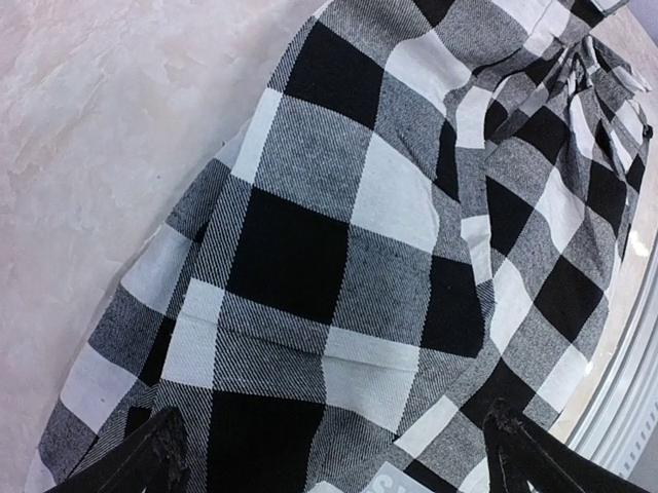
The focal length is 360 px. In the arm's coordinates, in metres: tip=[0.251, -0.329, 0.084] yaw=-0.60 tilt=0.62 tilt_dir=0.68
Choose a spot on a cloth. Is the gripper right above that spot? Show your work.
Cloth: at (392, 261)
Where the gripper would land: (318, 400)
Offset right in the picture ≈ 0.031 m
Offset up in the picture ≈ 0.050 m
Picture right, in the arm's axes = (cos(yaw), sin(yaw)) = (cos(-0.60), sin(-0.60)) = (0.825, -0.565)
Picture up, in the arm's axes = (-sin(yaw), cos(yaw)) = (0.565, 0.825)
Move = offset right · picture right + offset up · picture up = 0.031 · (0.825, -0.565) + 0.050 · (0.565, 0.825) = (0.054, 0.024) m
Goal = tip + move = (0.251, -0.329) + (0.054, 0.024) = (0.305, -0.305) m
Distance to move = √(0.054² + 0.024²) = 0.059 m
Lined up (within 0.02 m)? 0.059 ≥ 0.02, so no
